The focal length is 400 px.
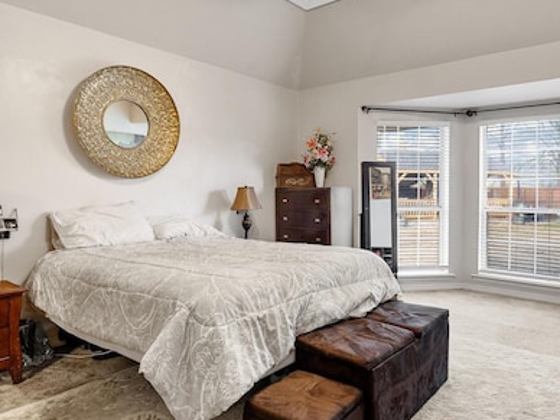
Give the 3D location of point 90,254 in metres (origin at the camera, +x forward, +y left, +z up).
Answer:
(3.02, 1.32, -0.31)

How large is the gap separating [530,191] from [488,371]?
9.14ft

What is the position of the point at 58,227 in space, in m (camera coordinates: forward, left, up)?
(3.33, 1.69, -0.13)

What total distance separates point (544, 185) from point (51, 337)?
5.19 meters

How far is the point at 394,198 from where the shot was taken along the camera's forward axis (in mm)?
4935

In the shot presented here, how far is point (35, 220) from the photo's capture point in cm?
338

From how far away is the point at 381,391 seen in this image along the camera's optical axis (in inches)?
75.2

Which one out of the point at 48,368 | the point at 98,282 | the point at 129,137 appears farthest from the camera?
the point at 129,137

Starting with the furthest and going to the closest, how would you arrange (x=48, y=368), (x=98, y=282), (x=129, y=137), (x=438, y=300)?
(x=438, y=300) > (x=129, y=137) > (x=48, y=368) > (x=98, y=282)

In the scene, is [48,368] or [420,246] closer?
[48,368]

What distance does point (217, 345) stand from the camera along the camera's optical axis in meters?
1.82

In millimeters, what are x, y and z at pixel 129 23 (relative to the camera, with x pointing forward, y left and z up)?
(3715, 1332, 1678)

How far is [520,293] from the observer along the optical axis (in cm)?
457

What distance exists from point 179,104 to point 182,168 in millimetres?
655

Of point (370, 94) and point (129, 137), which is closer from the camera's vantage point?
point (129, 137)

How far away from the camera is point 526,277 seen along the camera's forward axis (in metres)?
4.58

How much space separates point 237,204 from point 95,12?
220 cm

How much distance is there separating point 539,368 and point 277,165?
11.7 feet

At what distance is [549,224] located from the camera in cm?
447

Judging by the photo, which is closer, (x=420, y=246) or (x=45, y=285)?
(x=45, y=285)

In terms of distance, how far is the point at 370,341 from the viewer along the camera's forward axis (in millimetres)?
2099

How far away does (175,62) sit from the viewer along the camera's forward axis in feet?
13.8

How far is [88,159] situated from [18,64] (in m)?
0.86
